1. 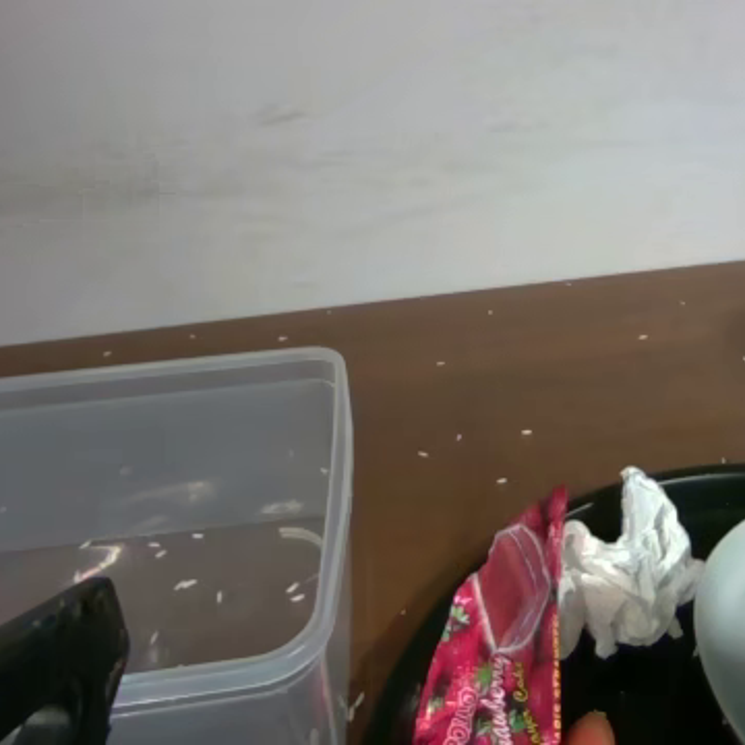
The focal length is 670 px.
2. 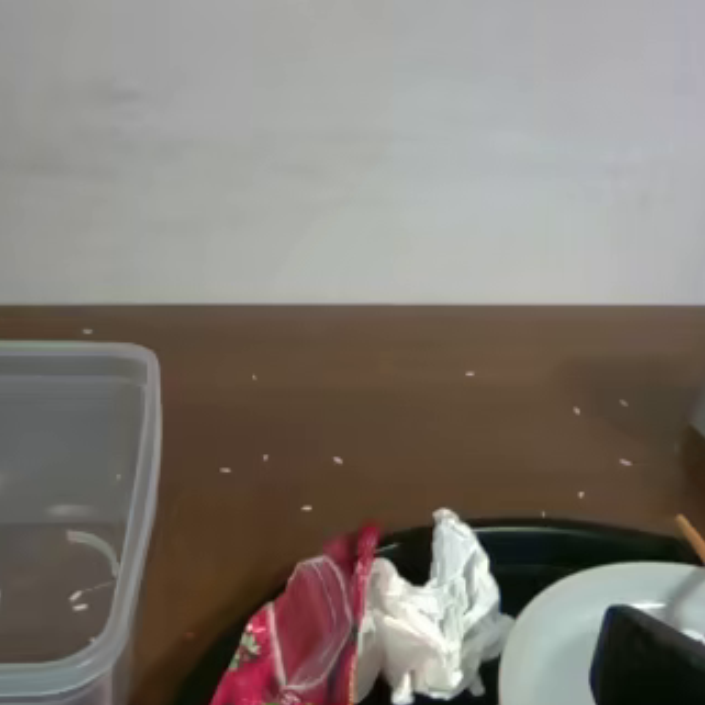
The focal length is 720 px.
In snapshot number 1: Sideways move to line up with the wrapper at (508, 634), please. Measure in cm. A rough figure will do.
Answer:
right: 2 centimeters
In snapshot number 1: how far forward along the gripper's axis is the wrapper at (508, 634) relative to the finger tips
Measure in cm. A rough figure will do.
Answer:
13 centimeters
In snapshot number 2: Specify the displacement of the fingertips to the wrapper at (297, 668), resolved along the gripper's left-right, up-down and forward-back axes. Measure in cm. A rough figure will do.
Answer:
right: 2 centimeters / down: 14 centimeters / forward: 13 centimeters
